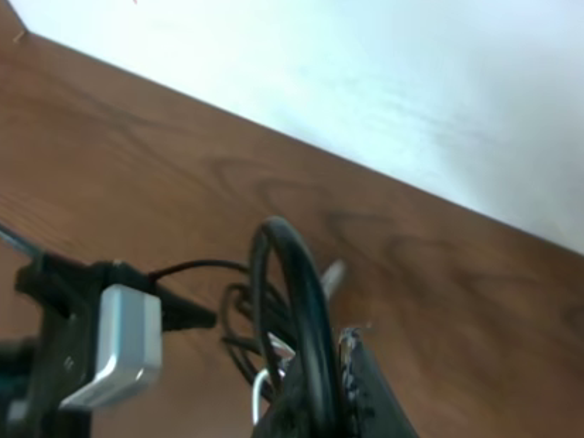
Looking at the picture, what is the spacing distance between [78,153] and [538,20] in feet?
2.21

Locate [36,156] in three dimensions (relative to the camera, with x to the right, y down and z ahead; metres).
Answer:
(-0.408, -0.101, 0.761)

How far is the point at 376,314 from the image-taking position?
1.890 feet

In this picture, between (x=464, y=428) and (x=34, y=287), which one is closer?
(x=34, y=287)

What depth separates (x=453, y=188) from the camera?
2.058ft

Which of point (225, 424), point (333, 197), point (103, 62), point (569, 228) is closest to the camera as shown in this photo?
point (225, 424)

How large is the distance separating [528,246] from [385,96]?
282 millimetres

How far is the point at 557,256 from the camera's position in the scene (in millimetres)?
589

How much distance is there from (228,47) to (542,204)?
46.7cm

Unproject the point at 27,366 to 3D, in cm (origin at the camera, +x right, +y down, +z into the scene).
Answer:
(-13.4, 7.6, 24.3)

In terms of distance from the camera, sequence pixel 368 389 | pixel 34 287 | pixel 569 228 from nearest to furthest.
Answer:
1. pixel 368 389
2. pixel 34 287
3. pixel 569 228

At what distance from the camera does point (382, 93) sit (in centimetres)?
55.6

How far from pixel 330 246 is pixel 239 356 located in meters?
0.19

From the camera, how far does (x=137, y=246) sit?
659 millimetres

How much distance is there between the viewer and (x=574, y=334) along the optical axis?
537mm

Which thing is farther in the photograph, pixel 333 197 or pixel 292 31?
pixel 333 197

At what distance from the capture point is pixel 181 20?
0.65m

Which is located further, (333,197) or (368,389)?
(333,197)

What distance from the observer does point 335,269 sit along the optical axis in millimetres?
611

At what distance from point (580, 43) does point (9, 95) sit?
0.88 metres

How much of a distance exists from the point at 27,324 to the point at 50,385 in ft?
1.52

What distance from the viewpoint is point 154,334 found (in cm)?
20.6

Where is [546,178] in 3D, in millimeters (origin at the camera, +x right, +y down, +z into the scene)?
(302, -48, 521)
